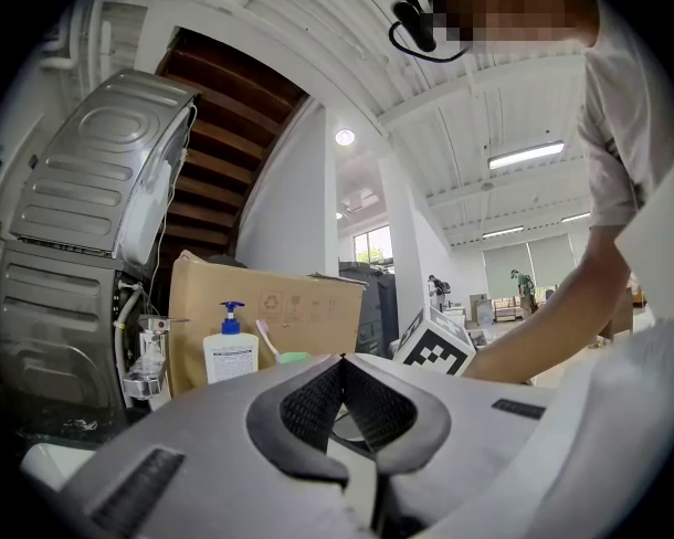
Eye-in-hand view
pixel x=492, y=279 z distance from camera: 436 centimetres
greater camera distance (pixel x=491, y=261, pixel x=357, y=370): pixel x=491, y=261
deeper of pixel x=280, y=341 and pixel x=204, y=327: pixel x=280, y=341
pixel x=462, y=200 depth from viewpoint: 279 centimetres
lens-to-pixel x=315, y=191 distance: 99 centimetres
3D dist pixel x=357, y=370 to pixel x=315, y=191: 107 centimetres
